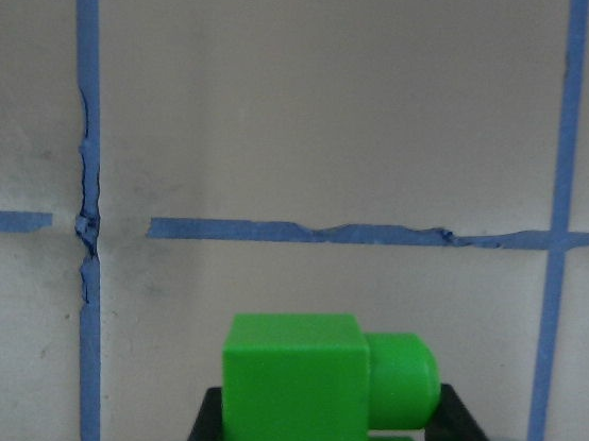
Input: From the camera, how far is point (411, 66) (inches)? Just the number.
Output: 9.6
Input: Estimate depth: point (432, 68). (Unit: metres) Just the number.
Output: 0.246
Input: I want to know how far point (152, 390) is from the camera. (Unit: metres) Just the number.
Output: 0.251
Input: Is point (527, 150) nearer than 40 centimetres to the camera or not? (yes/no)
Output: Yes.
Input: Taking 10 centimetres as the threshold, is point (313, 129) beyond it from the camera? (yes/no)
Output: Yes.
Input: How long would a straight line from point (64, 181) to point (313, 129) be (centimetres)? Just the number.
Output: 12.2
